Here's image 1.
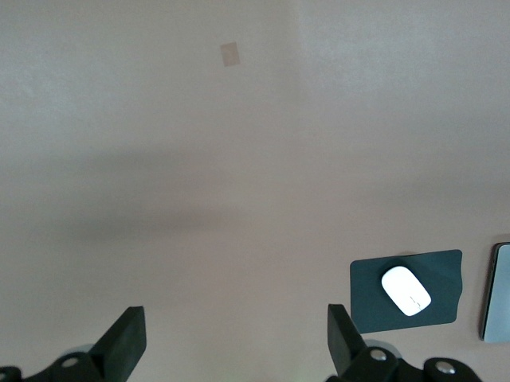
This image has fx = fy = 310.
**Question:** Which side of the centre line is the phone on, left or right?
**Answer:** right

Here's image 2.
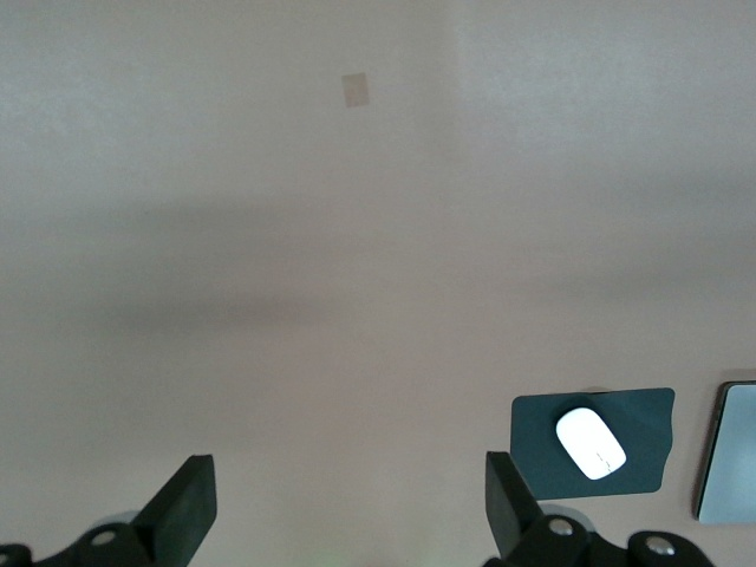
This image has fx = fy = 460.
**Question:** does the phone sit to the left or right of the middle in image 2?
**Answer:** right

